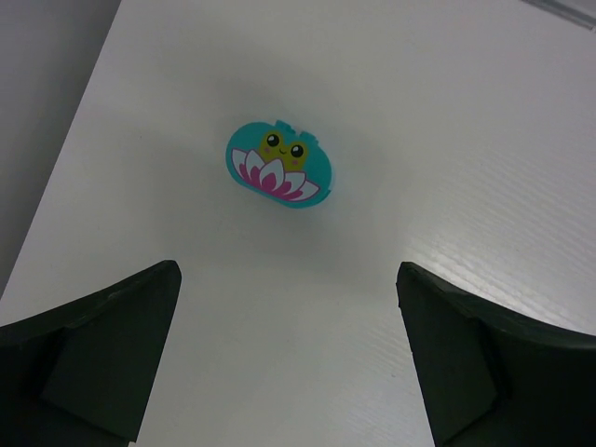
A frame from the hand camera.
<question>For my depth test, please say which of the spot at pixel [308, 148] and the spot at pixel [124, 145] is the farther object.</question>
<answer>spot at pixel [124, 145]</answer>
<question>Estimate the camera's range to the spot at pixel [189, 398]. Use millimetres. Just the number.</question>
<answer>259</answer>
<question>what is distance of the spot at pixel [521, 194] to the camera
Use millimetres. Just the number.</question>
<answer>214</answer>
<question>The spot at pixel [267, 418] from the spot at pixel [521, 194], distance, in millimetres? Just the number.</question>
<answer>219</answer>
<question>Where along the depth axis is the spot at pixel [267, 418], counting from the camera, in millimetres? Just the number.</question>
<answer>250</answer>
